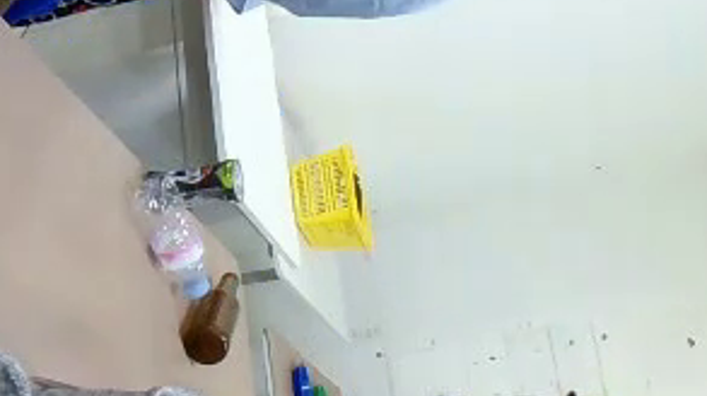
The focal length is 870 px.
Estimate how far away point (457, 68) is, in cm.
288.7
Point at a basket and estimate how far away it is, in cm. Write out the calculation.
Pixel: (324, 182)
Endpoints: (318, 157), (341, 248)
Size in the image = √((341 - 318)² + (248 - 157)²) = 94 px
Actual size ≈ 27.4 cm
Distance = focal length × actual size / size in the image = 870 × 27.4 / 94 = 253.6 cm
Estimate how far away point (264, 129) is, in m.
1.787
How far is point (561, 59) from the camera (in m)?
2.819
